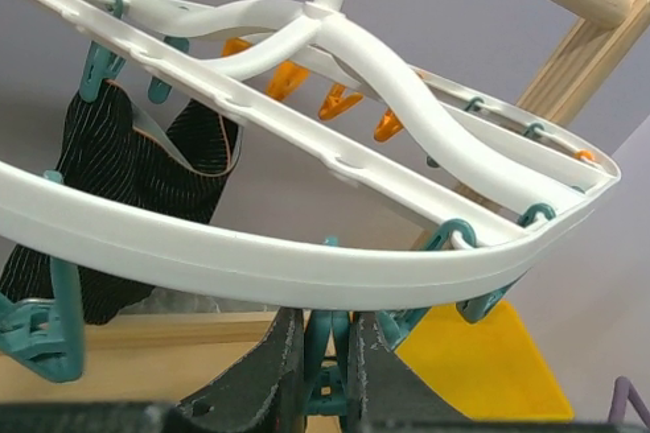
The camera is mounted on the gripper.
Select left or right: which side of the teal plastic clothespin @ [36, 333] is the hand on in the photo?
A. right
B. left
A.
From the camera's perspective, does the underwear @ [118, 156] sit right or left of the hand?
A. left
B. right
A.
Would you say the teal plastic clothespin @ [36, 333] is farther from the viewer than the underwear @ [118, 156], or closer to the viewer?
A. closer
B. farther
A.
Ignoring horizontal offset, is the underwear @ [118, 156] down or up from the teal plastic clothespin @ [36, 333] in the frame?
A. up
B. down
A.
